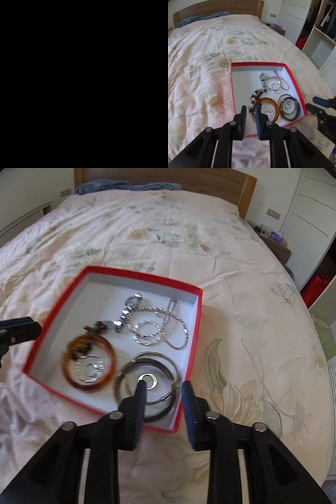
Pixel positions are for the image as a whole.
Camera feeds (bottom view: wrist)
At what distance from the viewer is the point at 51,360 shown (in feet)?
0.601

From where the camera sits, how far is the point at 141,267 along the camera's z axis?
299 millimetres

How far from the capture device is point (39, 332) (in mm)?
124

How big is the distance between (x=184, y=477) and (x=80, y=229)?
0.703m

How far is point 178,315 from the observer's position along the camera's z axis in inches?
9.72

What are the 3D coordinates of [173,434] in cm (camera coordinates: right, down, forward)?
(0.7, 11.5, 16.1)

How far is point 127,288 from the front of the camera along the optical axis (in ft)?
0.851

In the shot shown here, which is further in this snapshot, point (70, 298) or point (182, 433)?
point (70, 298)

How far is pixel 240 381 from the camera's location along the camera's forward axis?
197 mm

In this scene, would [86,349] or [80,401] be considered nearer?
[80,401]

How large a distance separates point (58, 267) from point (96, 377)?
12.27 inches

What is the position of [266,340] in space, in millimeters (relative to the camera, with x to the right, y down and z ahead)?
(167, 6, 233)

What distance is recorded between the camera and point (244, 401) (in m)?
0.182

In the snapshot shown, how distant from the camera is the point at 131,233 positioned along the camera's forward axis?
1.339ft

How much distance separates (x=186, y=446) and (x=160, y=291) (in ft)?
0.749

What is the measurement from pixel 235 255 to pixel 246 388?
1.280ft

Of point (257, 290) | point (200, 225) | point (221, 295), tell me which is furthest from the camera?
point (200, 225)
